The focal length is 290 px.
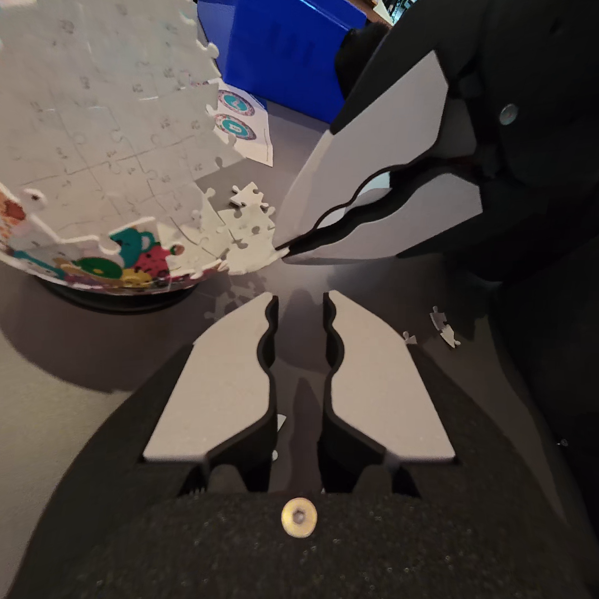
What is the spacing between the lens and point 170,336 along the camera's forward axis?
0.538 feet

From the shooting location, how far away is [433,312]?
0.983 feet

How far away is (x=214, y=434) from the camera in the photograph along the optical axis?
0.212ft

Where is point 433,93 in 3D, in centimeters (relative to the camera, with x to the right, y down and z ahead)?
(4.8, -7.2, 10.7)

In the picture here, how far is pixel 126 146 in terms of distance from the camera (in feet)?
0.596

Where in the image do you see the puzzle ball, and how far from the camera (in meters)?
(82, 151), 0.172 meters

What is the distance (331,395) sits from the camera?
7.4cm

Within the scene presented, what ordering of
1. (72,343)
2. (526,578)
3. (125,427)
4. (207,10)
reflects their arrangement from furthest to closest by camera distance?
(207,10) > (72,343) > (125,427) > (526,578)

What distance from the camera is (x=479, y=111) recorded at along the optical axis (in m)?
0.115

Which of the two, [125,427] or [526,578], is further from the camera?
[125,427]

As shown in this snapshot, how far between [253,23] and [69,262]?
0.359 metres

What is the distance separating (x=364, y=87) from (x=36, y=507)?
195 millimetres

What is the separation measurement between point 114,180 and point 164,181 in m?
0.028

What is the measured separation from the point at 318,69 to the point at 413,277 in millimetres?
290

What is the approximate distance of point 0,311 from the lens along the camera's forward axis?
0.446 ft

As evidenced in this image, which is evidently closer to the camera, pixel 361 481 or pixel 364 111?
pixel 361 481

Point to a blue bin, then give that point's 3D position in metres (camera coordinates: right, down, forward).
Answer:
(287,43), at (-0.012, -0.288, 0.349)

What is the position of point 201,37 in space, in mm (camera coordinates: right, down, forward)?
(-129, -343, 410)

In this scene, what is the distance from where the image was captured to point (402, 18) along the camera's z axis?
98 millimetres
